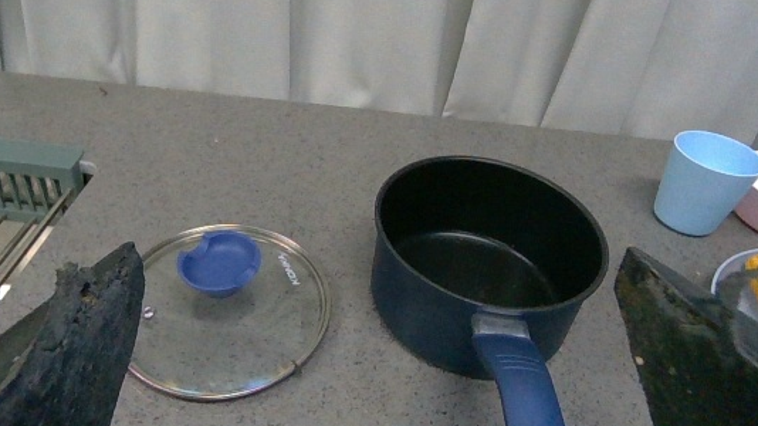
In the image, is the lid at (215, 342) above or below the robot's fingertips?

below

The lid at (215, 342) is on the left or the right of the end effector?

left

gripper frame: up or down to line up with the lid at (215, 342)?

down

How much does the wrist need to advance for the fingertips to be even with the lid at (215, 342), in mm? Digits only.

215

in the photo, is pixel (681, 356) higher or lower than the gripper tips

lower

